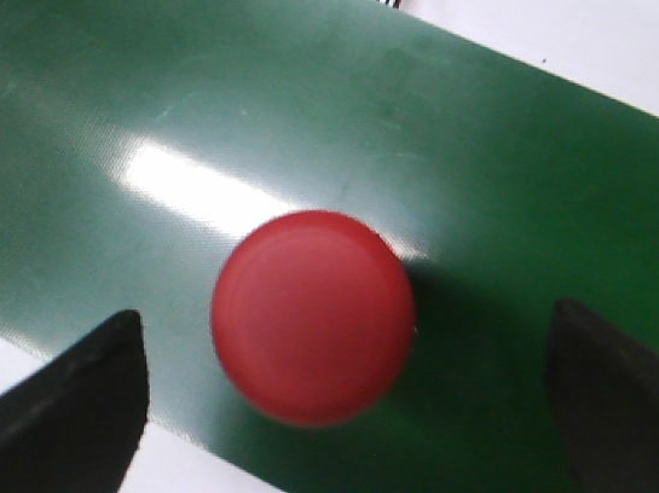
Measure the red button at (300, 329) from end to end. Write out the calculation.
Real size: about 3.7 cm
Opposite edges: (240, 390), (386, 244)
Apparent size = sqrt((386 - 240)^2 + (390 - 244)^2) = 206 px
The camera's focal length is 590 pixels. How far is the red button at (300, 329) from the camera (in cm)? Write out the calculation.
Distance from the camera = focal length * real size / apparent size = 590 * 3.7 / 206 = 10.6 cm
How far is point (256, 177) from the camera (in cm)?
18.7
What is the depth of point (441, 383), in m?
0.174
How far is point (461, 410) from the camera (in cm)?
17.2
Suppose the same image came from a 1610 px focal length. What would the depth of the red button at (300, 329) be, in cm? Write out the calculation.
Distance from the camera = focal length * real size / apparent size = 1610 * 3.7 / 206 = 28.9 cm
